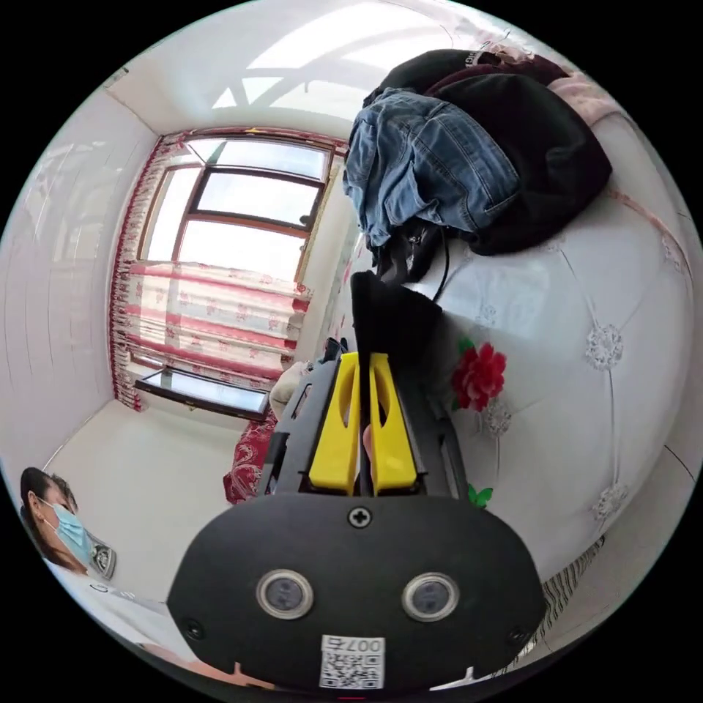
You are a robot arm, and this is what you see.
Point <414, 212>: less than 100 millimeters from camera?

No.

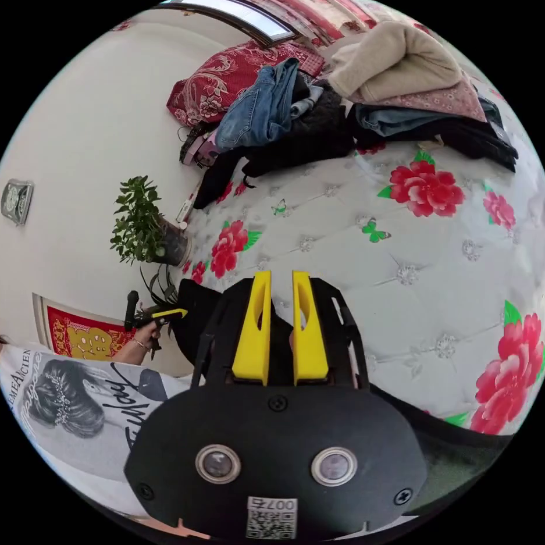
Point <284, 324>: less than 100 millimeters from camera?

No.

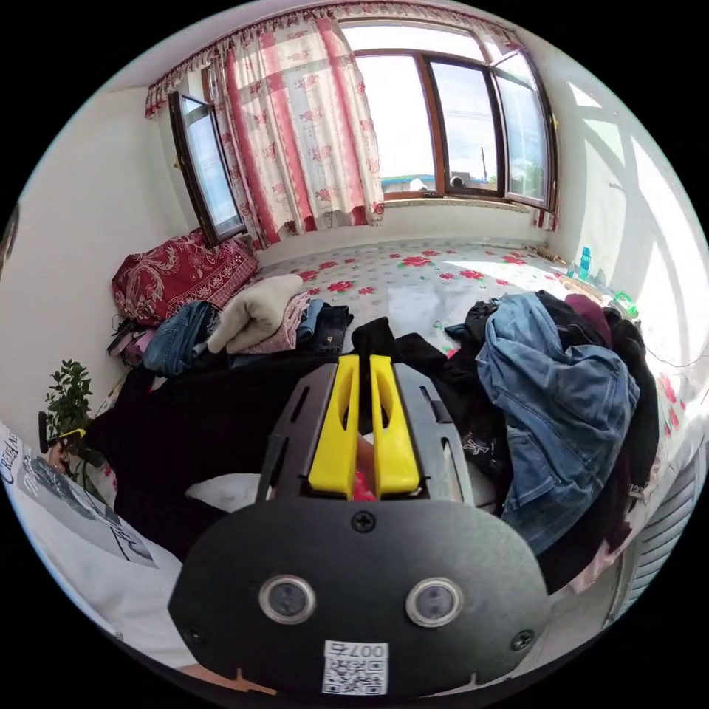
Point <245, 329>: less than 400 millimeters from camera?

No.

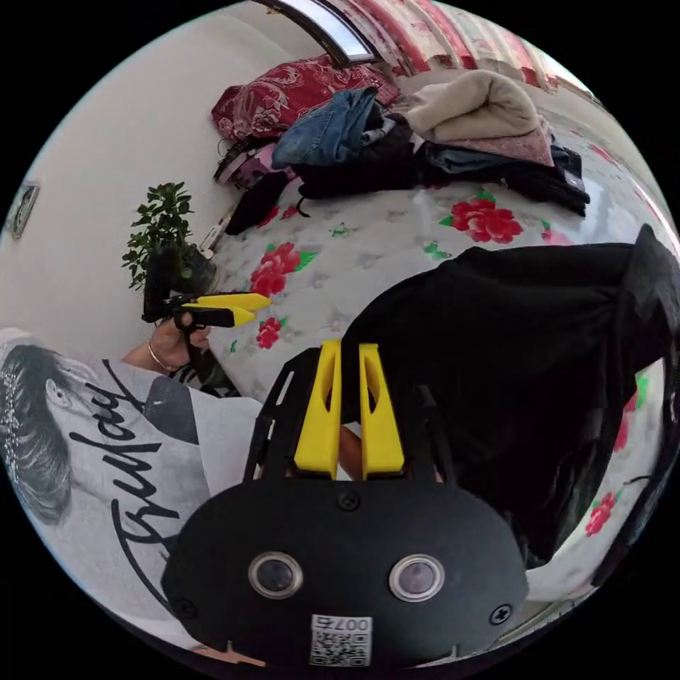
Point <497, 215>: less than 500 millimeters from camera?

Yes.

